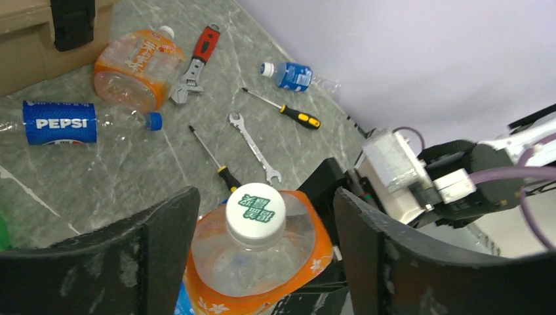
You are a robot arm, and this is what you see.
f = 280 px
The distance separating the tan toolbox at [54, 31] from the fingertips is 35.5 cm.
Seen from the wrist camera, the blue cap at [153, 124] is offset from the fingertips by 19.6 cm to the left.
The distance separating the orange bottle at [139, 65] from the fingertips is 42.2 cm.
